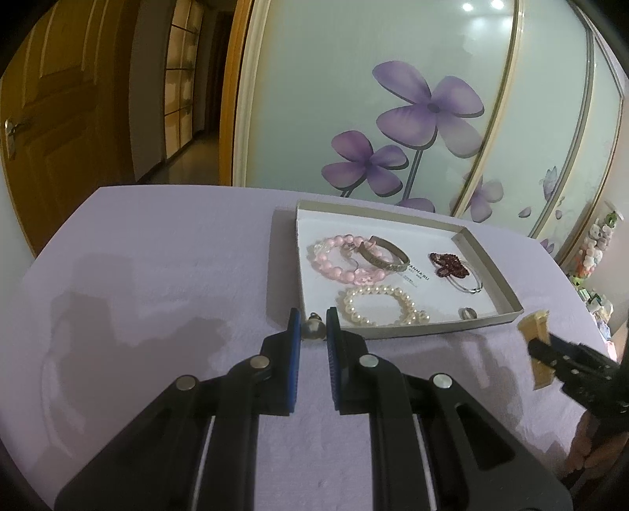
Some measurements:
At which pixel can you see a lilac cloth, and how far away, in centimeters? Answer: (157, 275), 21.2 centimetres
dist point (284, 58) to point (175, 431), in centimeters? Answer: Approx. 70.0 centimetres
Can you measure point (355, 275) to point (446, 239), in centimeters? Answer: Approx. 21.9 centimetres
Does the gap between the lens and the grey jewelry tray at (488, 262) exceed 13 centimetres? True or false? Answer: True
